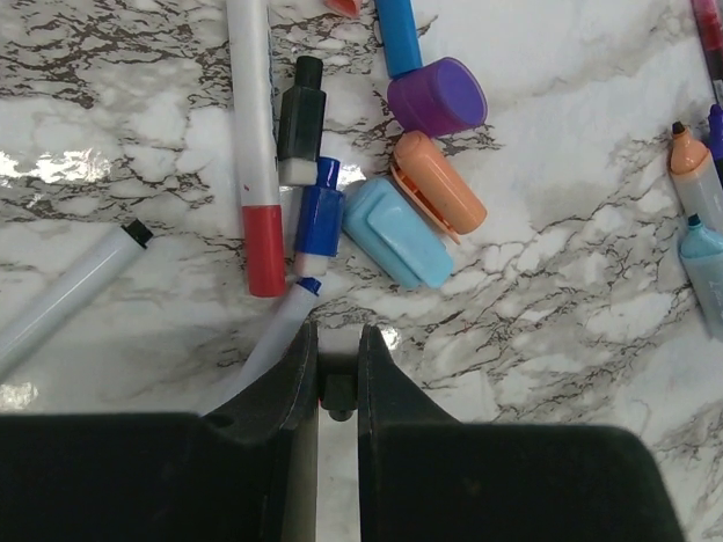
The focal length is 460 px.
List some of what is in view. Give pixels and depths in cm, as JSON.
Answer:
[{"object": "purple cap", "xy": [436, 96], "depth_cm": 14.8}, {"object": "red cap", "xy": [265, 244], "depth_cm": 14.8}]

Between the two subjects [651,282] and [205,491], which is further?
[651,282]

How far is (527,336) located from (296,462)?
171 millimetres

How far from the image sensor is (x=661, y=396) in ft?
0.91

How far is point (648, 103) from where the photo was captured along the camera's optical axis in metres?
0.24

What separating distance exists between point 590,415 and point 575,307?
6.7cm

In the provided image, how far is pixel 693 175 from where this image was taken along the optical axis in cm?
24.1

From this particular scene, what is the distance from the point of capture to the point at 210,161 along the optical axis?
14.7 centimetres

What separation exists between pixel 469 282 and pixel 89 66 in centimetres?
15.7

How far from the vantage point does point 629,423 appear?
10.56 inches

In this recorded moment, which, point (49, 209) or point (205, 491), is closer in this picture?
point (205, 491)

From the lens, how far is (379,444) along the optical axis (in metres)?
0.04

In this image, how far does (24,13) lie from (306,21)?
80 mm

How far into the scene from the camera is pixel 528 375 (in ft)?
0.74

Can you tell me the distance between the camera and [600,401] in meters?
0.25

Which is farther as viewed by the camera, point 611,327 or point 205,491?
point 611,327

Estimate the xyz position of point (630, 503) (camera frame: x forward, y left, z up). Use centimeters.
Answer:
(2.9, -1.8, -1.5)

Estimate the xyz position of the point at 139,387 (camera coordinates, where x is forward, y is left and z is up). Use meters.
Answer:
(0.146, 0.072, -0.038)
